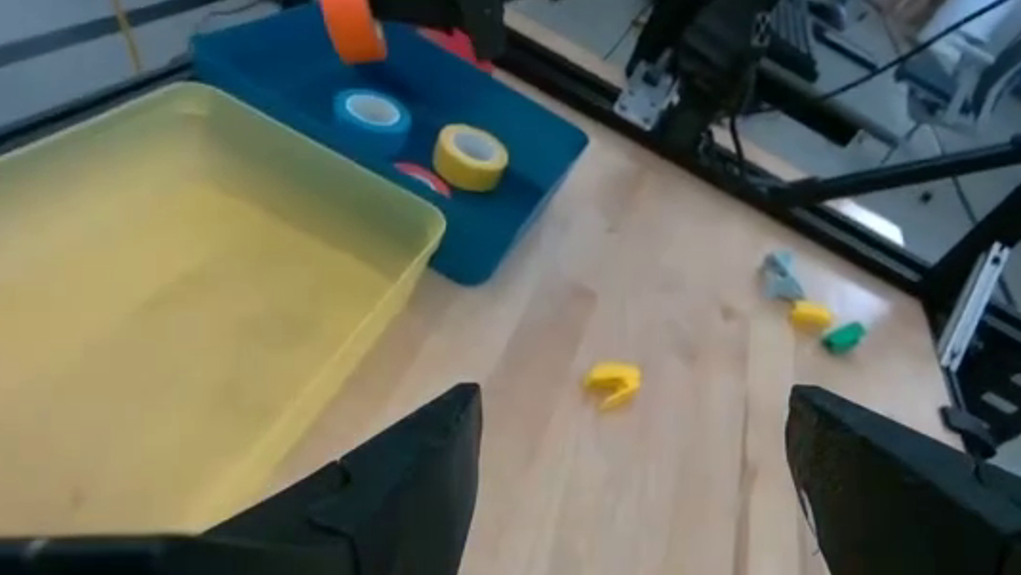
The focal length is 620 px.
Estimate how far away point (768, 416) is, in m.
0.488
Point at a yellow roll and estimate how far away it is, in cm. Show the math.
Location: (473, 155)
Endpoints: (437, 144), (501, 173)
Apparent size = √((501 − 437)² + (173 − 144)²) = 70 px
True size ≈ 5.7 cm
Distance = focal length × true size / apparent size = 620 × 5.7 / 70 = 50.5 cm
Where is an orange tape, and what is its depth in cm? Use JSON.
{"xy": [359, 40], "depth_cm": 37.7}
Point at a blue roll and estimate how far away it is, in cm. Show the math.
Location: (370, 109)
Endpoints: (335, 101), (406, 137)
Apparent size = √((406 − 335)² + (137 − 101)²) = 80 px
True size ≈ 6.1 cm
Distance = focal length × true size / apparent size = 620 × 6.1 / 80 = 47.3 cm
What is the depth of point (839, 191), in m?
0.691
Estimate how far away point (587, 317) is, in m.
0.482
